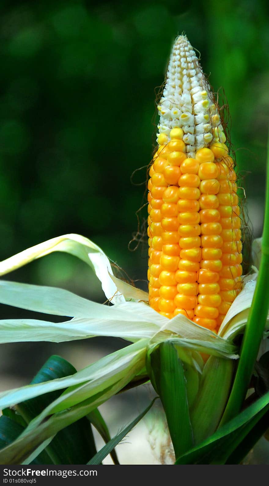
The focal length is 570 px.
Question: width check, the corn cob vs 2 centimetres: is it wider
True or false?
Answer: true

